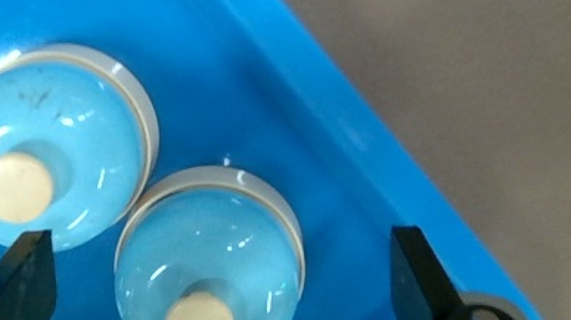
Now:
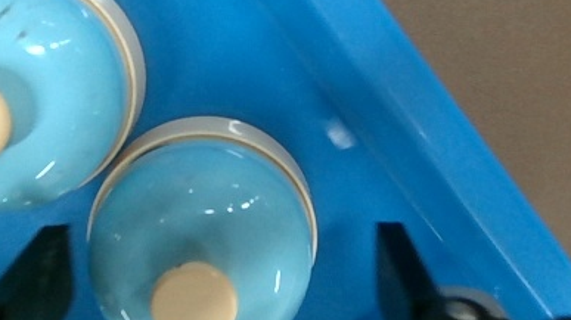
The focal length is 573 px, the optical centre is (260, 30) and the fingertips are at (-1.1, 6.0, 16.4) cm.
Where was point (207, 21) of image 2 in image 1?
[205, 83]
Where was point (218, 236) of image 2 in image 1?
[219, 271]
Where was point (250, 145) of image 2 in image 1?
[245, 192]
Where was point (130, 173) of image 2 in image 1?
[148, 216]
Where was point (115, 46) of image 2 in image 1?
[130, 110]
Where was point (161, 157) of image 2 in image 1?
[173, 203]
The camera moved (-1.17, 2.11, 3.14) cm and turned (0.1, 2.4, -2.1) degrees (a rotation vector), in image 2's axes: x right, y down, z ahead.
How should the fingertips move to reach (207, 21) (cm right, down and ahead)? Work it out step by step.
Same point in image 1: (205, 83)
Lens distortion: small
With the camera's turn undone = (205, 83) rotated by (-0.1, -2.4, 2.1) degrees = (179, 82)
Parallax in y = 82 − 21 = 61 px
Pixels from centre = 82 − 30 = 52 px
Depth = (focal length × move down − pixels from centre × move ahead) / parallax = (573 × 2.11 − 52 × 3.14) / 61 = (1209.03 − 163.28) / 61 = 1045.75 / 61 = 17.1 cm
Right of the camera = (x − centre x) × depth / focal length = (207 − 260) × 17.1 / 573 = -1.6 cm
Down from the camera = (y − centre y) × depth / focal length = (21 − 30) × 17.1 / 573 = -0.3 cm
From the fingertips = (right, down, depth) − fingertips = (-1.6, -0.3, 17.1) − (-1.1, 6.0, 16.4) = (-0.5, -6.3, 0.7) cm
Between the fingers? no
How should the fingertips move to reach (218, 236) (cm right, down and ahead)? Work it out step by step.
Same point in image 1: (219, 271)
Lens distortion: small
With the camera's turn undone = (219, 271) rotated by (-0.1, -2.4, 2.1) degrees = (186, 271)
Parallax in y = 271 − 236 = 35 px
Pixels from centre = 271 − 30 = 241 px
Depth = (focal length × move down − pixels from centre × move ahead) / parallax = (573 × 2.11 − 241 × 3.14) / 35 = (1209.03 − 756.74) / 35 = 452.29 / 35 = 12.9 cm
Right of the camera = (x − centre x) × depth / focal length = (218 − 260) × 12.9 / 573 = -0.9 cm
Down from the camera = (y − centre y) × depth / focal length = (236 − 30) × 12.9 / 573 = 4.6 cm
From the fingertips = (right, down, depth) − fingertips = (-0.9, 4.6, 12.9) − (-1.1, 6.0, 16.4) = (0.2, -1.4, -3.5) cm
Between the fingers? maybe
